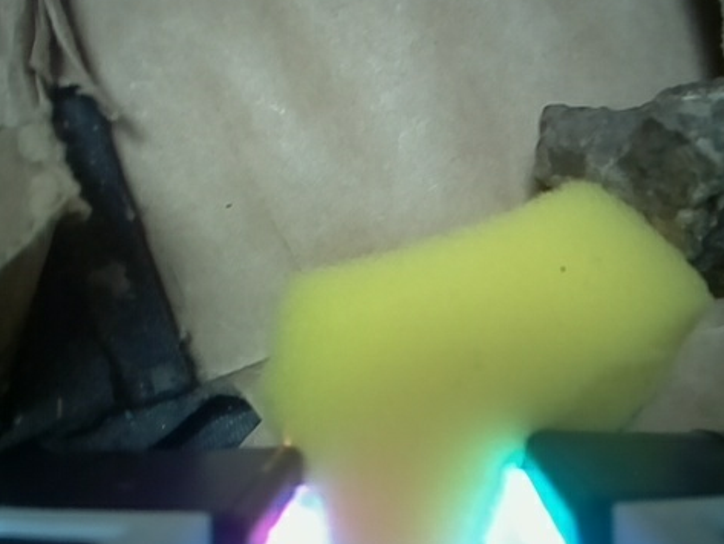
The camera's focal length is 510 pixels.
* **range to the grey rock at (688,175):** 2.3 in.
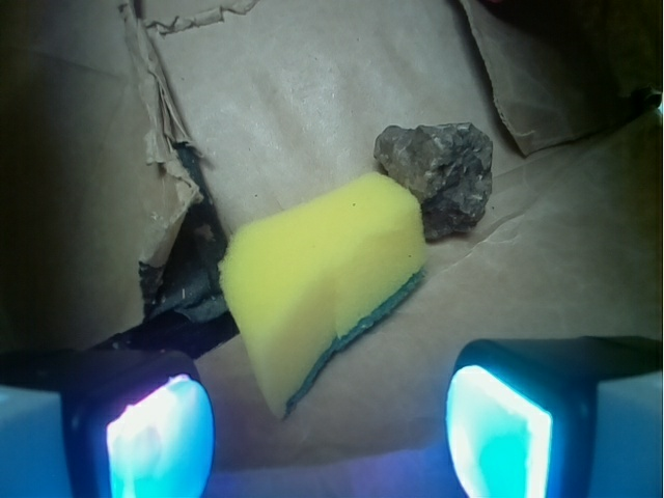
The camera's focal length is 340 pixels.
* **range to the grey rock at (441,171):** 3.6 in.
